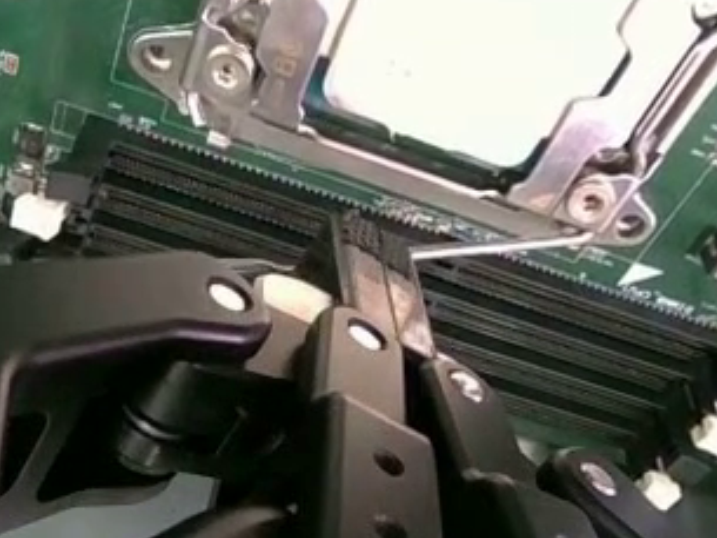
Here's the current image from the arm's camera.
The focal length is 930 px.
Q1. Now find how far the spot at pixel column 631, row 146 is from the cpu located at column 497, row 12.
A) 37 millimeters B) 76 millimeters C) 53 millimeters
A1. A) 37 millimeters

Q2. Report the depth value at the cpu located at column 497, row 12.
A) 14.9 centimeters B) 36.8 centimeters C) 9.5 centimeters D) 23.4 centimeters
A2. A) 14.9 centimeters

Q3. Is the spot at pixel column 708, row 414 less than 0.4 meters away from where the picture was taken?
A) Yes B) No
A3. A) Yes

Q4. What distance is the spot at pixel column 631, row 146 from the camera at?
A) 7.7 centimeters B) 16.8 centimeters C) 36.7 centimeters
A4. B) 16.8 centimeters

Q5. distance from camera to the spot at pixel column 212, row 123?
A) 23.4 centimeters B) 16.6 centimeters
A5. B) 16.6 centimeters

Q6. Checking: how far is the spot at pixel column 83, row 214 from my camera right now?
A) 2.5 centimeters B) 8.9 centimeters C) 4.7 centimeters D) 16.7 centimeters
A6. D) 16.7 centimeters

